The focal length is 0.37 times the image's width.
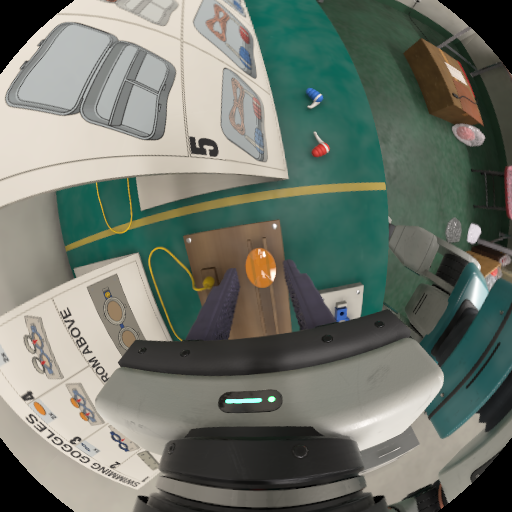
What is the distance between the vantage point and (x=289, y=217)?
0.218 meters

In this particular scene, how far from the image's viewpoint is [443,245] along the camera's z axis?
33.3 centimetres

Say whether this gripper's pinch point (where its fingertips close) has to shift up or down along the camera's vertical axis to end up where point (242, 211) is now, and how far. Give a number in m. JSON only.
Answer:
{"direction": "up", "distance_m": 0.072}

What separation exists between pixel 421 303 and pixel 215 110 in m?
0.575

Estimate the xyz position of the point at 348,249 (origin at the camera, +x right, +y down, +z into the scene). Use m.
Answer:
(0.121, -0.008, 0.226)

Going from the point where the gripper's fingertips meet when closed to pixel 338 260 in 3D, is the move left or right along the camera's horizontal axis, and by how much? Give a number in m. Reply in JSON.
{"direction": "right", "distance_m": 0.102}

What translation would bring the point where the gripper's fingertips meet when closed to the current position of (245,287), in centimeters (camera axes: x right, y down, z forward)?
(-1.9, 2.0, 3.2)

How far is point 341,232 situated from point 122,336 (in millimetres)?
325

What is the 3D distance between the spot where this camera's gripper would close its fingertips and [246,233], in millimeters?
51

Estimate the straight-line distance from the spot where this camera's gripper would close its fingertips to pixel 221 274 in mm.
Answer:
57

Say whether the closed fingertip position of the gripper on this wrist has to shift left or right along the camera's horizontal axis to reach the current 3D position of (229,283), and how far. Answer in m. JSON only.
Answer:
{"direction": "left", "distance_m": 0.029}

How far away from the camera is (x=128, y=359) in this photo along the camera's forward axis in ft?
0.210

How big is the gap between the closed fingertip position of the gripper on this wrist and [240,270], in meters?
0.036

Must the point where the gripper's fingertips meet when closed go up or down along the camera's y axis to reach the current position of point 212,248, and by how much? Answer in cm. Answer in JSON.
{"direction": "up", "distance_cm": 2.9}

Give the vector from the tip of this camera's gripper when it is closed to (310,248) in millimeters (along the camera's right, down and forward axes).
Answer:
(62, -29, 20)

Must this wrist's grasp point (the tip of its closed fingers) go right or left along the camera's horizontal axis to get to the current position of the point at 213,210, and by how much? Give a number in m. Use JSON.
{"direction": "left", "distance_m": 0.056}

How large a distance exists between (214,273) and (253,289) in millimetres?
54

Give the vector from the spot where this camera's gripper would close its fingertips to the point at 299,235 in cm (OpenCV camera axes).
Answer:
(4.7, -4.5, 1.6)

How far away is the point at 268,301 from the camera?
24.4cm

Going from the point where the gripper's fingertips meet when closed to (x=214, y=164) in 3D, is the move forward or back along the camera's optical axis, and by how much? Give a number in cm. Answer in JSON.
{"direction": "back", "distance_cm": 10.4}
